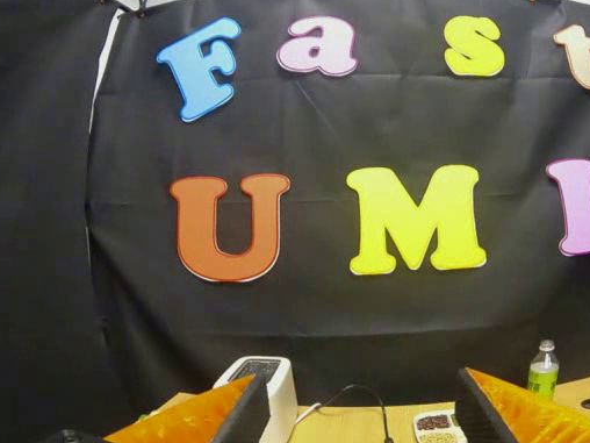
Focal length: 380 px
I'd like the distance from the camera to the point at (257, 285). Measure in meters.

0.895 m from the camera.

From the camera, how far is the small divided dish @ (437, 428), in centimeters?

About 58.4 cm.

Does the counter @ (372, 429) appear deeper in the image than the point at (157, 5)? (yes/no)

no

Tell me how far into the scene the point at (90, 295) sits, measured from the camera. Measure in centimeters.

86.5 cm, roughly.

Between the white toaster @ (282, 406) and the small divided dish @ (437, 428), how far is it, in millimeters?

It's about 305 mm.

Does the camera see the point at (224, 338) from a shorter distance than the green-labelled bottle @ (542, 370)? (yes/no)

no

